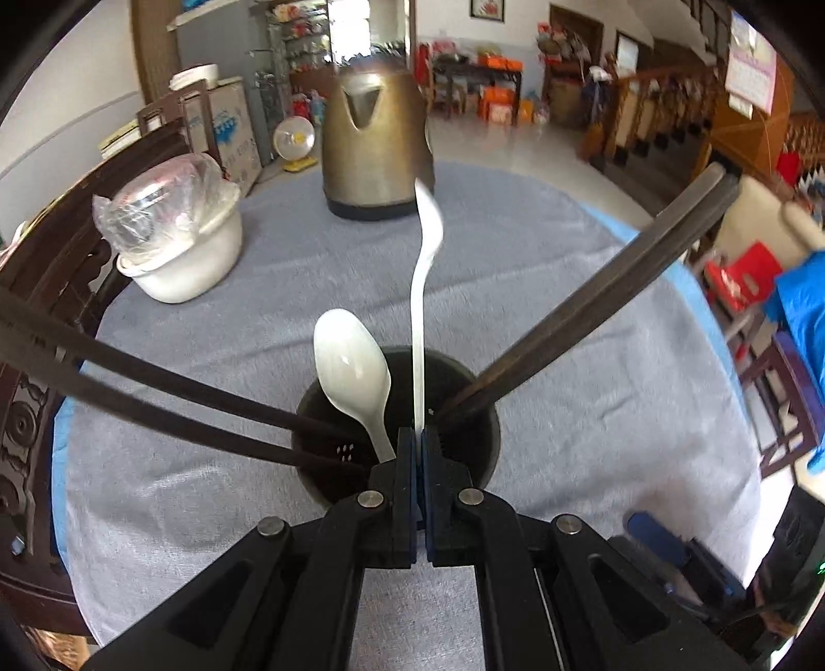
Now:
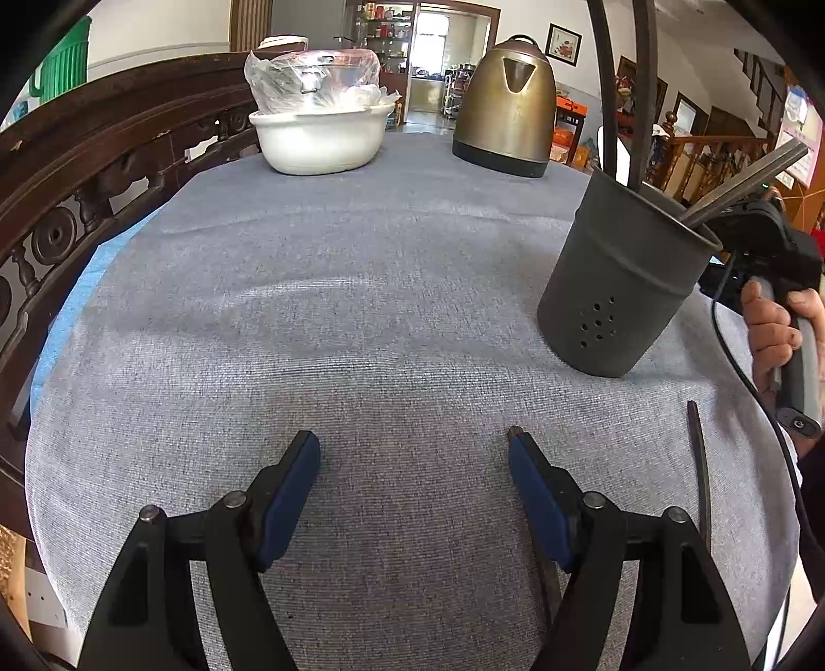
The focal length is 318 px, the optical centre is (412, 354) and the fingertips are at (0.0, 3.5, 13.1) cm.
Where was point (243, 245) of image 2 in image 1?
[141, 429]
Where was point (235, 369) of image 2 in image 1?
[161, 554]
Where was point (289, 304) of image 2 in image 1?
[176, 496]
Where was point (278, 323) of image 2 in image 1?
[174, 517]
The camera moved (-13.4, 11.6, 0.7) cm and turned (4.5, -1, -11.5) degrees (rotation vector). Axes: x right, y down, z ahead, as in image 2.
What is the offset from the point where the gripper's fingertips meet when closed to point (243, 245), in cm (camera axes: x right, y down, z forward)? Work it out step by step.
In image 1: (141, 429)
Lens distortion: too large to triangulate
Depth by eye ≈ 20.7 cm
Right of the camera ≈ -12.9 cm
Down from the camera ≈ -8.3 cm
From the fingertips = (right, down, depth) − fingertips = (-12.9, -8.3, 20.7) − (0.0, 3.5, 13.1) = (-12.9, -11.8, 7.6) cm
Would closing now pinch that exact spot? no
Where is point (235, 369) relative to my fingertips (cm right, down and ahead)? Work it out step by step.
In image 1: (161, 554)
Lens distortion: too large to triangulate
Depth by eye ≈ 13.8 cm
Right of the camera ≈ -8.6 cm
Down from the camera ≈ 0.7 cm
From the fingertips = (right, down, depth) − fingertips = (-8.6, 0.7, 13.8) − (0.0, 3.5, 13.1) = (-8.6, -2.8, 0.7) cm
Would closing now pinch that exact spot? no
